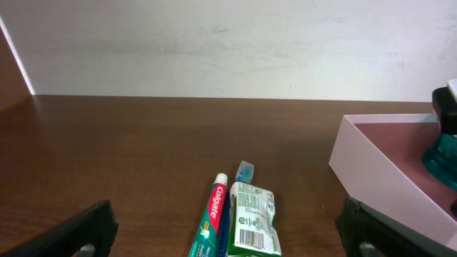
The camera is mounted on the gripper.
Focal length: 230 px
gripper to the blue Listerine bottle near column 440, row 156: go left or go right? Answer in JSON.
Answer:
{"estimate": "right"}
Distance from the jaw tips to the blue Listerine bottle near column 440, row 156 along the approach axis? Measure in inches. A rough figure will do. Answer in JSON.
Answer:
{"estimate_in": 9}
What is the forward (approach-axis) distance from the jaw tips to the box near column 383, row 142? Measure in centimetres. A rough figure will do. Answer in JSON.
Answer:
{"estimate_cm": 25}
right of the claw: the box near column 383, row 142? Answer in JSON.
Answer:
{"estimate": true}
